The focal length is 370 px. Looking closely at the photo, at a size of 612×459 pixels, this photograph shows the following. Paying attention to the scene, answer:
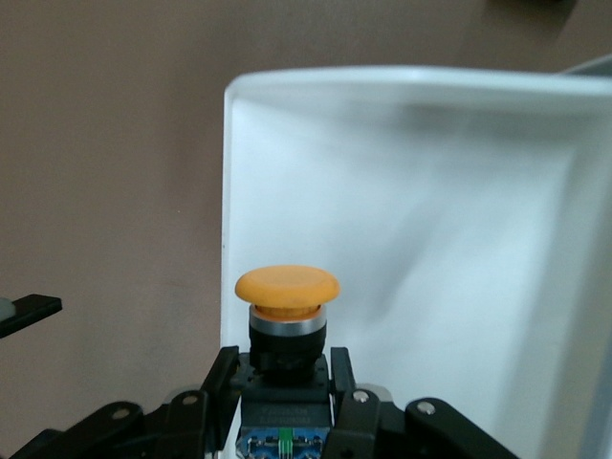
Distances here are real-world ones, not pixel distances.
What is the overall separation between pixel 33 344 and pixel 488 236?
0.537 metres

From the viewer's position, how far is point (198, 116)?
393 mm

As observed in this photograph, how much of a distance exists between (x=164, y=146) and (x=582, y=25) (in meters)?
0.438

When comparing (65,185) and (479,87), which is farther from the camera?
(65,185)

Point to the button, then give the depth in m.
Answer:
(288, 286), 0.134 m

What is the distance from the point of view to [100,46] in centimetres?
37.8

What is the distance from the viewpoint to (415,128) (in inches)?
7.30

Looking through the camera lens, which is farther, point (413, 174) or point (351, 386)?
point (413, 174)

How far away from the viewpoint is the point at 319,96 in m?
0.178

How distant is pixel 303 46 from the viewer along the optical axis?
373 mm

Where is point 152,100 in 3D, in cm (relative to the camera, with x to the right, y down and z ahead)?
(-16.5, -13.8, 39.0)

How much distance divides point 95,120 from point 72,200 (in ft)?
0.312

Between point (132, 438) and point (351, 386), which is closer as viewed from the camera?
point (132, 438)

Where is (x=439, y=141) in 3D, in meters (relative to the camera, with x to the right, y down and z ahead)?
(0.067, -0.046, 0.188)

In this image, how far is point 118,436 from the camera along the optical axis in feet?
0.327

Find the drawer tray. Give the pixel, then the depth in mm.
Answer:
(429, 239), 206 mm

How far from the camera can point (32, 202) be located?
1.377 feet

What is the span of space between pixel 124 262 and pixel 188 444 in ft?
1.295

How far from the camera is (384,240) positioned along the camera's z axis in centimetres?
20.9
